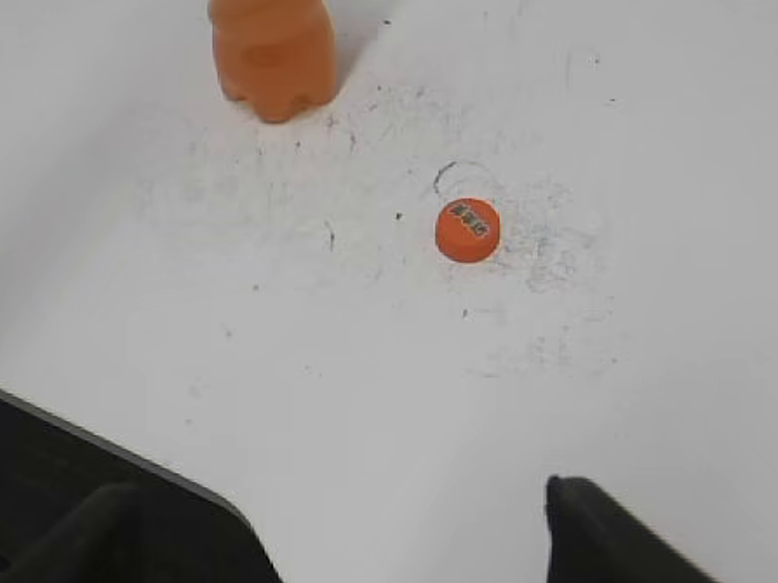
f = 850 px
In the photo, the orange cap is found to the right of the gripper.
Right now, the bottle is 33.4 centimeters from the gripper tips.
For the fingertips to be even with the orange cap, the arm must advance 27.9 centimeters.
